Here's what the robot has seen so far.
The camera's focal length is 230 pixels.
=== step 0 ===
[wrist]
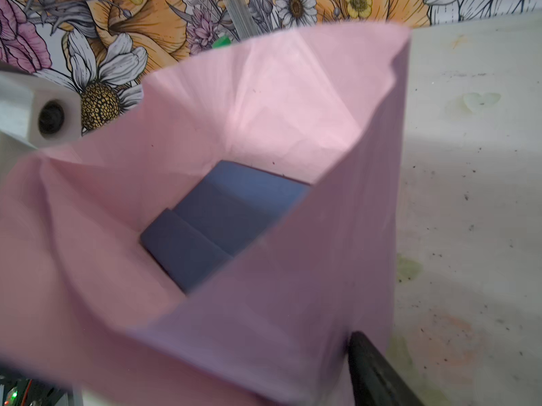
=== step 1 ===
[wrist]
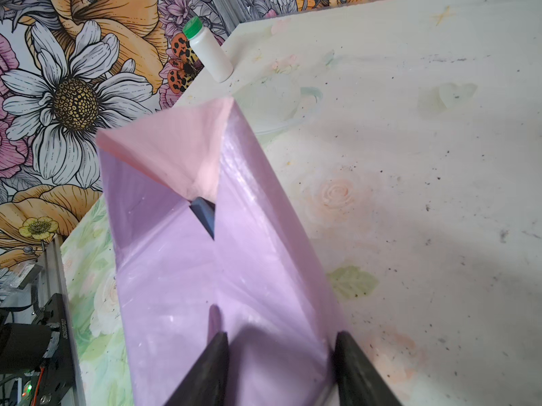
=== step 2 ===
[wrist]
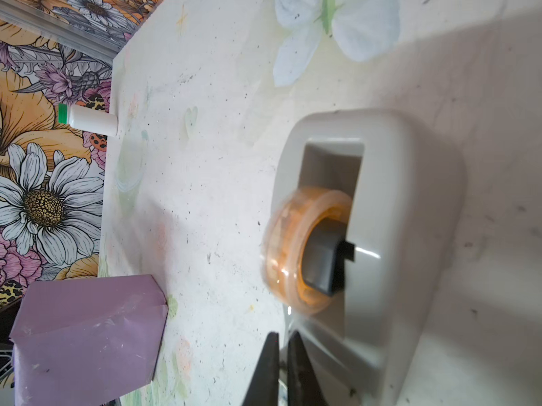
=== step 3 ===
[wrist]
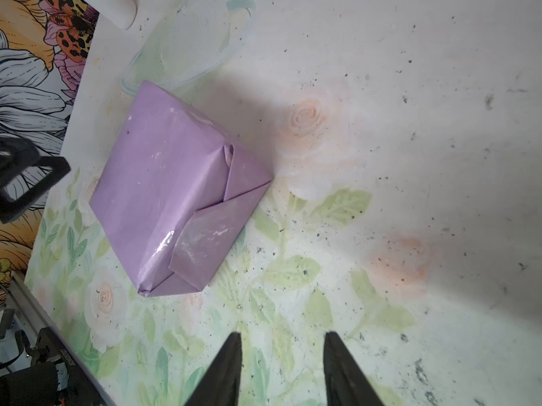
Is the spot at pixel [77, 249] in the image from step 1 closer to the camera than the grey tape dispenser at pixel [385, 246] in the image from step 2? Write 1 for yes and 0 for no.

0

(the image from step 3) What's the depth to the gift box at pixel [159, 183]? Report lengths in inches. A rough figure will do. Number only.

8

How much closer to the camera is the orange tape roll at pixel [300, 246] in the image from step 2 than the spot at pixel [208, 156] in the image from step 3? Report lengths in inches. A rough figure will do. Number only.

4

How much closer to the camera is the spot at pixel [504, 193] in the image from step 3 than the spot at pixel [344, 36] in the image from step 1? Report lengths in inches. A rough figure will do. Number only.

10

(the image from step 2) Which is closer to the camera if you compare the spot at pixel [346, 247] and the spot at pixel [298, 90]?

spot at pixel [346, 247]

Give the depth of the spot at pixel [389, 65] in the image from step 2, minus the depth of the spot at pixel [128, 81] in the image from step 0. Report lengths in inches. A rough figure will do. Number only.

-18

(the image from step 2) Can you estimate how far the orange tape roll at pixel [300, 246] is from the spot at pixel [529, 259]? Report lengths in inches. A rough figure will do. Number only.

3

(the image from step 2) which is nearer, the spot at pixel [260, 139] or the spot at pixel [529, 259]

spot at pixel [529, 259]

